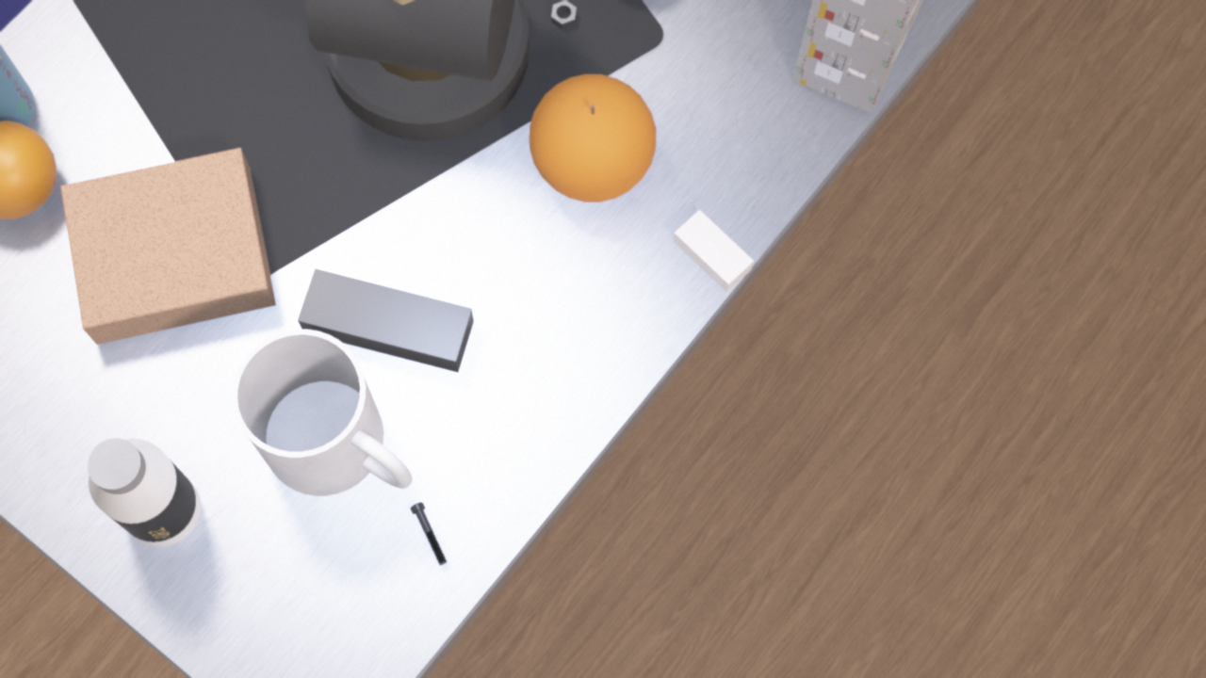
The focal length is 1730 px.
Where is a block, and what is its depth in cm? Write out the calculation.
Position in the image: (387, 319)
Opposite edges: (304, 299), (467, 341)
Size in pixels = √((467 − 304)² + (341 − 299)²) = 168 px
True size ≈ 10.9 cm
Depth = focal length × true size / size in pixels = 1730 × 10.9 / 168 = 112.2 cm
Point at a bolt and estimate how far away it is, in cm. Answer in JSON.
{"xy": [429, 531], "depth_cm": 108.3}
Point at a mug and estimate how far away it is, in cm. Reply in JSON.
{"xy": [311, 411], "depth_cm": 111.0}
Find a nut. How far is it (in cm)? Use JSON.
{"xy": [563, 8], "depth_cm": 120.0}
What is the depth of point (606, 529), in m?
2.01
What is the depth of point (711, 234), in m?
1.14
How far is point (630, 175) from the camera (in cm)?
111.2
